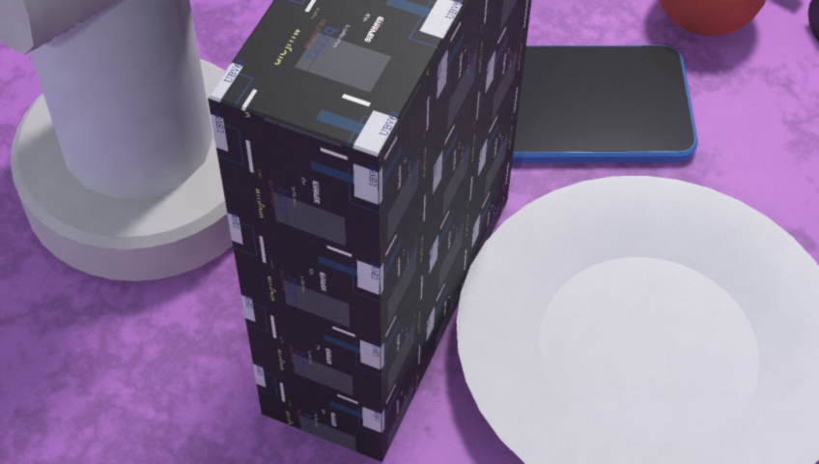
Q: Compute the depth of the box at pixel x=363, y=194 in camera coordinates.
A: 43.2 centimetres.
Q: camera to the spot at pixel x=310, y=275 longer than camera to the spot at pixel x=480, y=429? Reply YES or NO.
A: NO.
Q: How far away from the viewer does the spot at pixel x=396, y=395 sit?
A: 56.9 centimetres.
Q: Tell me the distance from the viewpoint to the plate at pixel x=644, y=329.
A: 62.7 centimetres.
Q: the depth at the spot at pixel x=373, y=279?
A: 47.1 centimetres.
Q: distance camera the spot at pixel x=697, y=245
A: 64.9 centimetres.
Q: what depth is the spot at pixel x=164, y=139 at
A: 60.4 centimetres.
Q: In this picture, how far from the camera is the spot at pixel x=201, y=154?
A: 63.5 centimetres.
